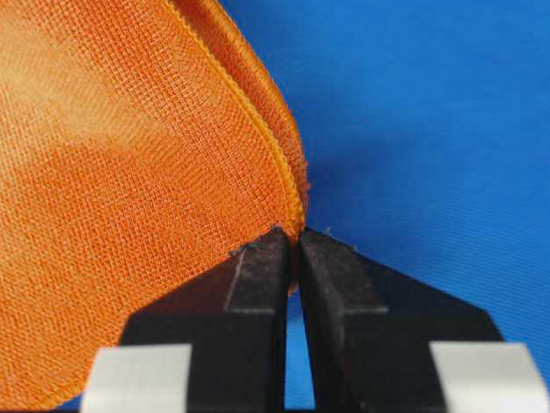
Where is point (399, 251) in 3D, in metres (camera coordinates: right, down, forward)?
(0.048, 0.017, 0.222)

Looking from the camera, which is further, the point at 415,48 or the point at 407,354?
the point at 415,48

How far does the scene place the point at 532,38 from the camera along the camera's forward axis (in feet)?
0.80

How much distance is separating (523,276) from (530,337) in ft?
0.08

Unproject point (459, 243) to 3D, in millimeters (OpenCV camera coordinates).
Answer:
(72, 14, 224)

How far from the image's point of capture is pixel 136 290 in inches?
7.30

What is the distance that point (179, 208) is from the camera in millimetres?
188

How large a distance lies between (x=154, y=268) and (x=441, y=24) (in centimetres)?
15.7

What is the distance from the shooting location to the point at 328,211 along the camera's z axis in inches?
8.80

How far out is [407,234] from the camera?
22.3cm

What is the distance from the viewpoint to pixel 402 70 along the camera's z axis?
0.24 metres

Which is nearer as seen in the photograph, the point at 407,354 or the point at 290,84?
the point at 407,354

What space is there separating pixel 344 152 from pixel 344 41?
48mm

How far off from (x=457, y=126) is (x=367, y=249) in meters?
0.06

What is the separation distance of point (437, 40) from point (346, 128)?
5.6cm

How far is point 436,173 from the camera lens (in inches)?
9.03

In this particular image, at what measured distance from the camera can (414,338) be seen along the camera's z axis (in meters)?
0.08

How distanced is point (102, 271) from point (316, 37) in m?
0.13

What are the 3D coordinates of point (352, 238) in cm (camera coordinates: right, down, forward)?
(3.0, 1.2, 22.2)

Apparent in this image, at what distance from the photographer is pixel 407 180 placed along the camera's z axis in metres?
0.23
